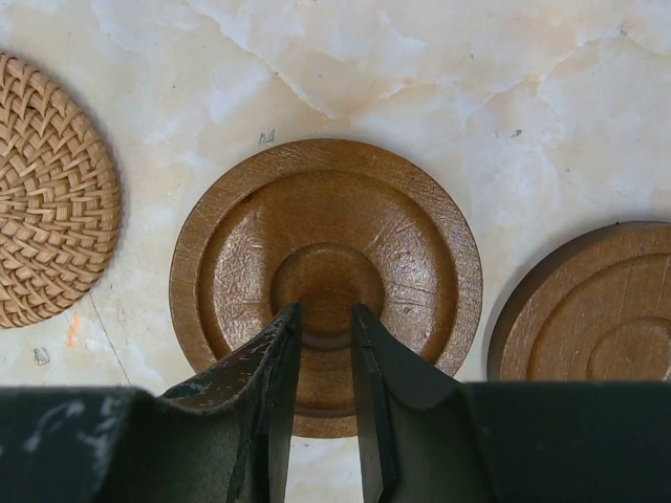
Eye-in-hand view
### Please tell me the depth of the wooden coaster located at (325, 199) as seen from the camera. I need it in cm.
14.1cm

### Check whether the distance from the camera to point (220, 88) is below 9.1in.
yes

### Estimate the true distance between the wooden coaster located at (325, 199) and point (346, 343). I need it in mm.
54mm

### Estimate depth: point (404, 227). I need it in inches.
5.6in

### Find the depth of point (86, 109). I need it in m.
0.138m

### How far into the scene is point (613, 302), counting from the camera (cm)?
14.6cm

